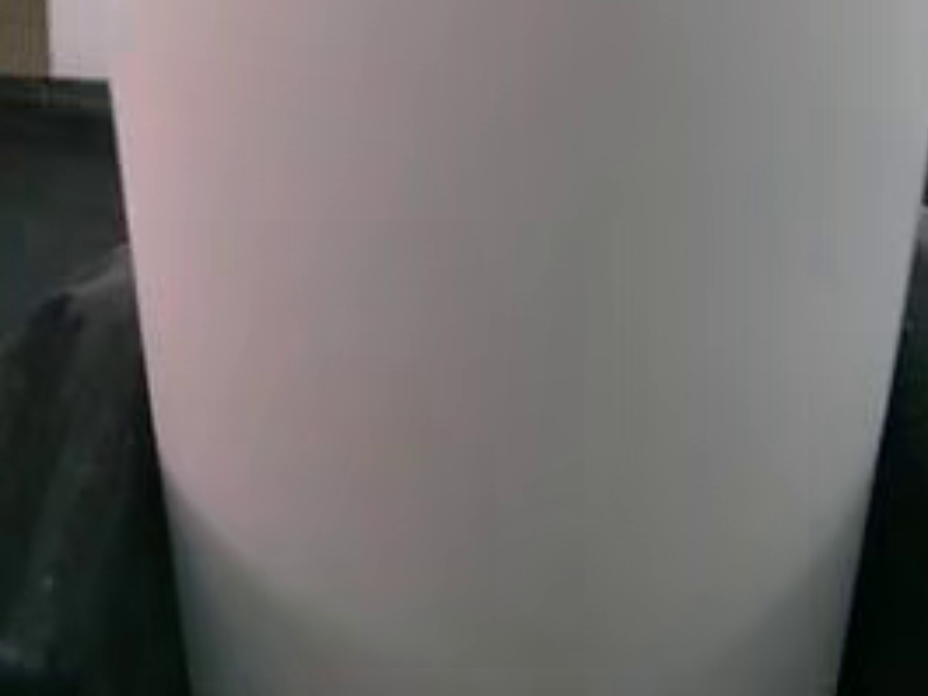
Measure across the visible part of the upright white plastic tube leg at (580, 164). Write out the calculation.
True span: about 3.4 cm
Edge pixels: (124, 164), (922, 164)
Span in pixels = 922 - 124 = 798 px
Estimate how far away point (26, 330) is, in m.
0.070
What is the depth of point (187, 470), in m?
0.065
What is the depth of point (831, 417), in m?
0.061
